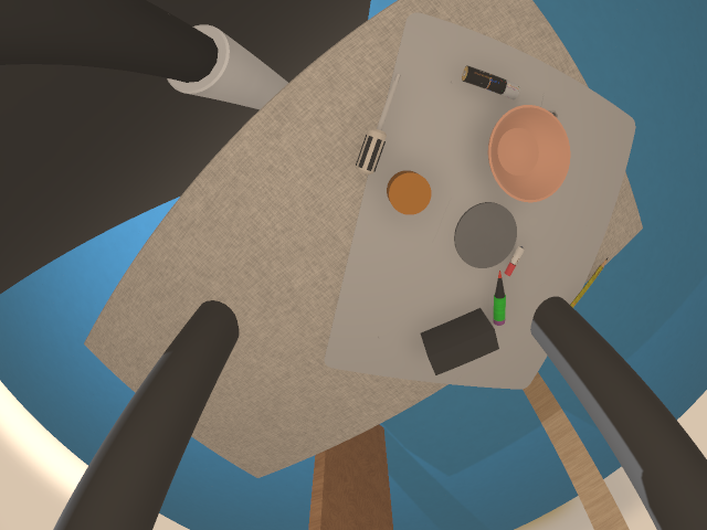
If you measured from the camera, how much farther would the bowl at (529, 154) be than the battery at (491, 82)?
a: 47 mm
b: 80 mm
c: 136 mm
a: 47 mm
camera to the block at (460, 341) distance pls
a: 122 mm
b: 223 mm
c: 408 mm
c: 408 mm
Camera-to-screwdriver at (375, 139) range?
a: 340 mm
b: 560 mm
a: 340 mm
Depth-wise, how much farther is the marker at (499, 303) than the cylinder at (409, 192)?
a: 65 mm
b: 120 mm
a: 65 mm
